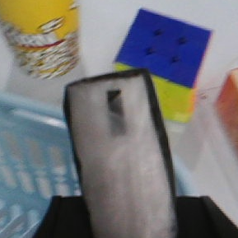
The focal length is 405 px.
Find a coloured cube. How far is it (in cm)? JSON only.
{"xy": [167, 57], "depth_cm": 43.4}
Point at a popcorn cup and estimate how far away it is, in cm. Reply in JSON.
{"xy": [30, 1], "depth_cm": 37.6}
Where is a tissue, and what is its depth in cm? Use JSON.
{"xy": [118, 136], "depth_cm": 9.4}
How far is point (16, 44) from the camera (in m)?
0.452
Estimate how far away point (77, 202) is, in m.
0.110
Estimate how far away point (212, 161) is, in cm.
47.8
